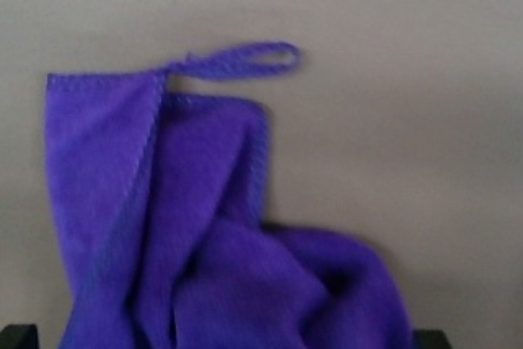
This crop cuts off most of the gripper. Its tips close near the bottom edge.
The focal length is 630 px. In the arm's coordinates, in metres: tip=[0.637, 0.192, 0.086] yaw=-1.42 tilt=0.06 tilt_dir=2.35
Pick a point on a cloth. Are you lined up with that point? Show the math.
Cloth: pixel (222, 273)
Going straight down, the gripper lands at: (249, 252)
Error right in the picture ≈ -0.009 m
Error up in the picture ≈ -0.008 m
Picture right, in the arm's axes = (cos(yaw), sin(yaw)) = (cos(-1.42), sin(-1.42)) = (0.150, -0.989)
Picture up, in the arm's axes = (-sin(yaw), cos(yaw)) = (0.989, 0.150)
Move = error right · picture right + error up · picture up = -0.009 · (0.150, -0.989) + (-0.008) · (0.989, 0.150) = (-0.009, 0.008) m
Target = tip + move = (0.637, 0.192) + (-0.009, 0.008) = (0.628, 0.200) m
Length of the move = √((-0.009)² + 0.008²) = 0.012 m
Lined up (within 0.02 m)? 0.012 < 0.02, so yes
